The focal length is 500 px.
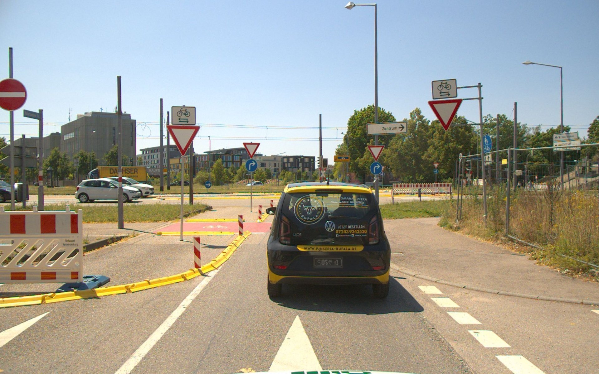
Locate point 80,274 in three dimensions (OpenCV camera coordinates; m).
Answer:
(-3.21, 1.24, 7.23)

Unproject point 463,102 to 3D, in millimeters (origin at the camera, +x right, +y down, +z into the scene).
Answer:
(4038, -1969, 12757)

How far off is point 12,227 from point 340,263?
4707 millimetres

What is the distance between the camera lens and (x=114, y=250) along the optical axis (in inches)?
434

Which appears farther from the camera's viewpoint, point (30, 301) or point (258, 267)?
point (258, 267)

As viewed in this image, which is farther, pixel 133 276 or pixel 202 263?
pixel 202 263

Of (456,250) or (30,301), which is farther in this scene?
(456,250)

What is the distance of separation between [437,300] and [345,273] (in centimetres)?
148

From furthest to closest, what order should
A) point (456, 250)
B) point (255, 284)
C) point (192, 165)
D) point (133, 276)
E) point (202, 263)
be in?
1. point (192, 165)
2. point (456, 250)
3. point (202, 263)
4. point (133, 276)
5. point (255, 284)

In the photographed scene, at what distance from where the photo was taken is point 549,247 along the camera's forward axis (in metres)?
8.81

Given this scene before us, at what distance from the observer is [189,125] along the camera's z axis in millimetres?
14983

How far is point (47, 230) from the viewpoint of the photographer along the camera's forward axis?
7.14m

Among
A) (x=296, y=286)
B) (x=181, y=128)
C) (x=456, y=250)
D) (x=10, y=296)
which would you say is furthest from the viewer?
(x=181, y=128)

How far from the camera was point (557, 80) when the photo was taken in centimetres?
3816

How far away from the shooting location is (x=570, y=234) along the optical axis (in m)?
8.78

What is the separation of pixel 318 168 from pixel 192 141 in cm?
3839

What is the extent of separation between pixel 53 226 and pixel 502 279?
6623 millimetres

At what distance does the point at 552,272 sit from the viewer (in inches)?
313

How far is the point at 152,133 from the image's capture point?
12.7m

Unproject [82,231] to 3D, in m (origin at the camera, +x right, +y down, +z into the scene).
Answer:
(-3.17, 0.65, 7.18)

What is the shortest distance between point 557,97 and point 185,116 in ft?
111

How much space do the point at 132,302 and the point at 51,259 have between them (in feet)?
13.4

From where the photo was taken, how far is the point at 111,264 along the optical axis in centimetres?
914
